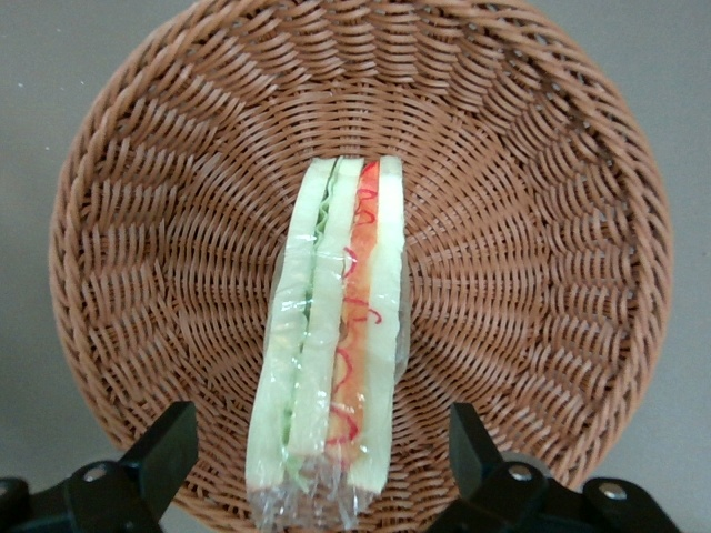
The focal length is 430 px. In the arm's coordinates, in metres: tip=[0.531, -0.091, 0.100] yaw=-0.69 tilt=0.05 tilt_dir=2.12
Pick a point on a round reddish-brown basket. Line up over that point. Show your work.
Round reddish-brown basket: pixel (539, 235)
Going straight down, the gripper lands at: (326, 410)
Error right in the picture ≈ 0.109 m
Error up in the picture ≈ 0.059 m
Picture right, in the arm's axes = (cos(yaw), sin(yaw)) = (cos(-0.69), sin(-0.69)) = (0.771, -0.637)
Picture up, in the arm's axes = (-sin(yaw), cos(yaw)) = (0.637, 0.771)
Move = error right × picture right + error up × picture up = 0.109 × (0.771, -0.637) + 0.059 × (0.637, 0.771) = (0.122, -0.024) m
Target = tip + move = (0.531, -0.091) + (0.122, -0.024) = (0.653, -0.115) m
Length of the move = √(0.122² + (-0.024)²) = 0.124 m
Lined up before moving (within 0.02 m)? 0.124 ≥ 0.02, so no
